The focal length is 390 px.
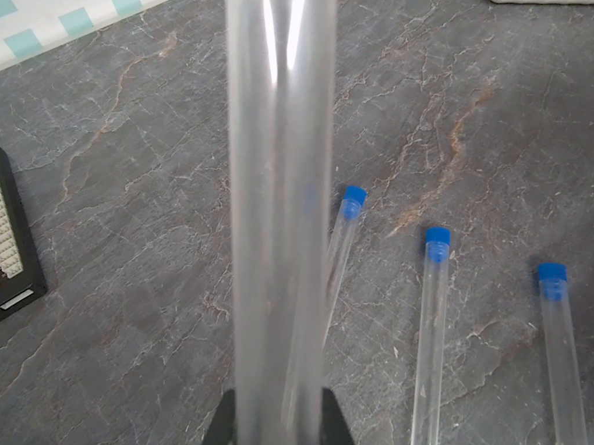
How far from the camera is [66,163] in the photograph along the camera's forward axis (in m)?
0.324

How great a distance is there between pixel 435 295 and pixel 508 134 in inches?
6.02

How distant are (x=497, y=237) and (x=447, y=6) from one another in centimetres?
24.2

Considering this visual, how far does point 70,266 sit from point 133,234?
50mm

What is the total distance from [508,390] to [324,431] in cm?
21.1

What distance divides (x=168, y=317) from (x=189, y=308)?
0.62 inches

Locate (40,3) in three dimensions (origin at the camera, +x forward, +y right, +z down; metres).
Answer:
(0.385, -0.272, -0.218)

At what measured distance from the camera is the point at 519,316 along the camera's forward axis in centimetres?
26.6

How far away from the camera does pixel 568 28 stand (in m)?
0.377

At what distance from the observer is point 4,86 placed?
1.192 ft

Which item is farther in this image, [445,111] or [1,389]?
[445,111]

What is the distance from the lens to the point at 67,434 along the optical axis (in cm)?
24.1

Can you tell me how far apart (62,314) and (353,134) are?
0.258 m

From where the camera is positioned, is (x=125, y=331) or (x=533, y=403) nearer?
(x=533, y=403)

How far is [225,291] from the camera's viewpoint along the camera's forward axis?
0.276 meters

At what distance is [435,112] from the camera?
33.9 cm

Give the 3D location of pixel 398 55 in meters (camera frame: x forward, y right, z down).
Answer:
(0.368, 0.096, -0.150)

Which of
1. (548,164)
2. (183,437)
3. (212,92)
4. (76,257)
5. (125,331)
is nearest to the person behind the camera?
(183,437)

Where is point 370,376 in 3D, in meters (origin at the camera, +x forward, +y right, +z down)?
(0.252, 0.045, 0.089)

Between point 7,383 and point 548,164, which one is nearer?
point 7,383

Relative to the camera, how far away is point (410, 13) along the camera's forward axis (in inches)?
15.50

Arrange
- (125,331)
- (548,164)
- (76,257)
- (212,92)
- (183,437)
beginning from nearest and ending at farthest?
(183,437) < (125,331) < (76,257) < (548,164) < (212,92)

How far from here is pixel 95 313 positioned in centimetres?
27.1
